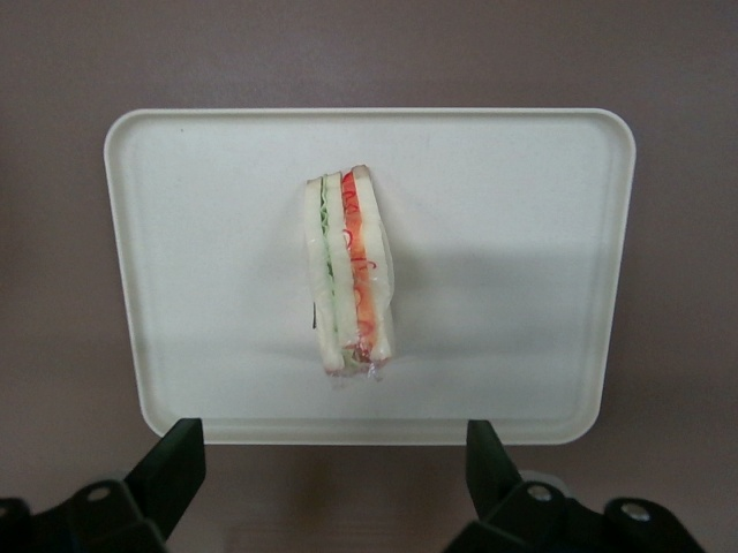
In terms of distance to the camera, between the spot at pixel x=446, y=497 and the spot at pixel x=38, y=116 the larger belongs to the spot at pixel x=446, y=497.
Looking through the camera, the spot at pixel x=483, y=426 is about 13.4 cm away.
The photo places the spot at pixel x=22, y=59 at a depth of 31.0 cm.
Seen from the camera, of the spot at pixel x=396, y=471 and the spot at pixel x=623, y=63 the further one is the spot at pixel x=396, y=471.
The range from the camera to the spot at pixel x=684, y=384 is 36.3 cm.
